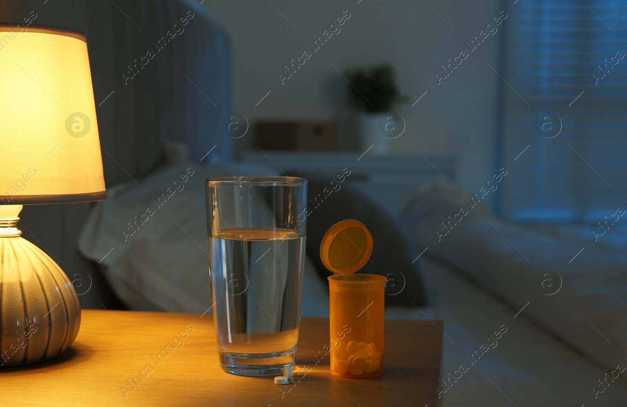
Find how much deeper the potted plant at column 374, row 103 is than the orange pill bottle at column 353, row 302 in this image.
Answer: roughly 175.5 cm
Depth to the pill bottle cap, please.
Answer: roughly 63.7 cm
Straight-line distance, the glass of water at column 257, row 269 to the potted plant at column 374, row 103?
Answer: roughly 181.8 cm
The white plant pot or the spot at column 358, row 313: which one is nearer the camera?
Answer: the spot at column 358, row 313
What's nearer the camera in this picture, the glass of water at column 257, row 269 or the spot at column 610, row 11?
Answer: the glass of water at column 257, row 269
Identify the one closer to the camera: the spot at column 229, row 348 or the spot at column 499, row 160.
Answer: the spot at column 229, row 348
Could you tell me how far apart the spot at column 499, row 160 and the pill bottle cap at column 346, row 247 really are?
Answer: roughly 194.2 cm
